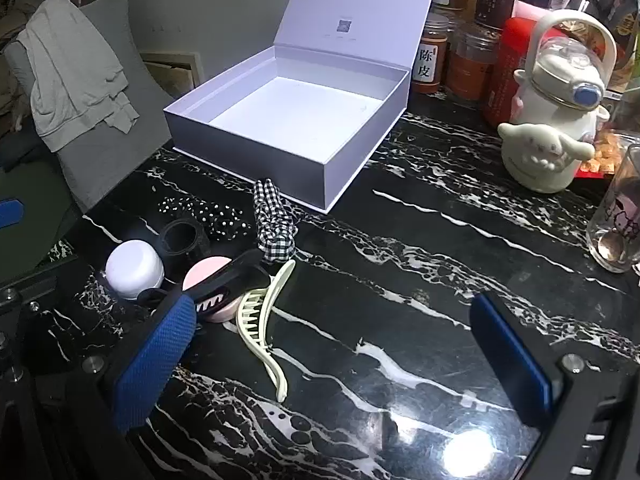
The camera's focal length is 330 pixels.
Measure how far the cream kettle at [558, 112] and the pale lilac cardboard box at [300, 115] are from each other. Tell me briefly.
Answer:
~12.2 inches
I'd like to know the distance between the red canister at [514, 42] and the black-and-white gingham fabric bow at [276, 228]. Tell me briefly.
Answer:
It comes to 13.5 inches.
which is nearer, the black-and-white gingham fabric bow or the red canister
Tell me briefly.
Answer:
Looks like the black-and-white gingham fabric bow.
Set the gripper width for the black-and-white gingham fabric bow: how wide is it? Tell me briefly.
Answer:
The black-and-white gingham fabric bow: about 1.2 inches.
Could you figure out which of the cream kettle and the pale lilac cardboard box is farther away? Tell me briefly.
Answer:
Looks like the pale lilac cardboard box.
